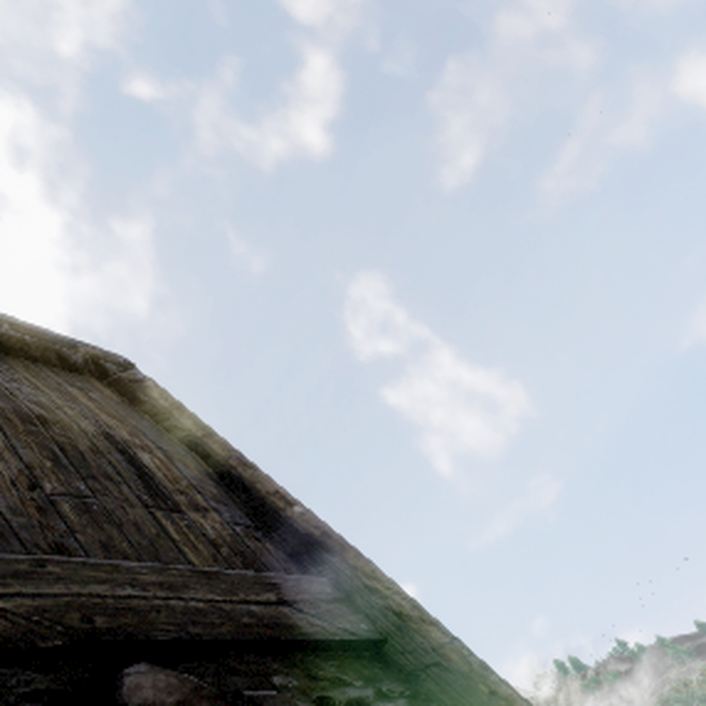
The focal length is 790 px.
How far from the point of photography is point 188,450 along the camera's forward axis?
419cm

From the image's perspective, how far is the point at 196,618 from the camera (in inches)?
101

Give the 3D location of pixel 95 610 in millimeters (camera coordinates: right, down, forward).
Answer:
(-795, 797, 2273)

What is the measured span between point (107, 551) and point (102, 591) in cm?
36

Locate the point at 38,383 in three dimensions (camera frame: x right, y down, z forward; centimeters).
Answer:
(-162, 16, 392)

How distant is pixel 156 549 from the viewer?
2.96 meters

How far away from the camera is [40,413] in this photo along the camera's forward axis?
3.45 m

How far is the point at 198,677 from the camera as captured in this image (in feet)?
7.68

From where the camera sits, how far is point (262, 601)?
9.72 ft

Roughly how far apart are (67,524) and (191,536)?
2.03 feet

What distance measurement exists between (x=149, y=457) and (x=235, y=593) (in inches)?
42.7

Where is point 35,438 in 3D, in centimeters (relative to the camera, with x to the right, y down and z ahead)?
(-135, 36, 321)

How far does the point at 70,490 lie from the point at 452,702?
5.77 feet

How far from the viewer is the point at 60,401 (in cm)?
381

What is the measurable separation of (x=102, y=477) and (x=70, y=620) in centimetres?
114

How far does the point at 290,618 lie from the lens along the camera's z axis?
2955 mm

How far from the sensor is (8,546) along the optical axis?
242 centimetres
